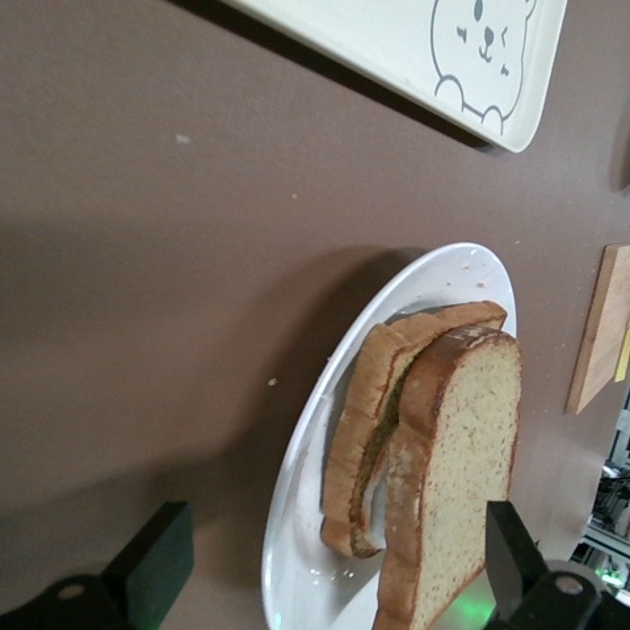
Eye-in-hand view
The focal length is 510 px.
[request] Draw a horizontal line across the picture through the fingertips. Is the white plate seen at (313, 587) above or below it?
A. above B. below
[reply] B. below
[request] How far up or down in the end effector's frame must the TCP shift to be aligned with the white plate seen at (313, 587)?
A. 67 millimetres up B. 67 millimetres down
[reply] B. 67 millimetres down
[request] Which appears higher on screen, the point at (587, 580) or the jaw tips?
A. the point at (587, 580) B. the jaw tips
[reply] B. the jaw tips
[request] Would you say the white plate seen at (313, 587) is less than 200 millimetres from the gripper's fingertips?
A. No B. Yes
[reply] B. Yes
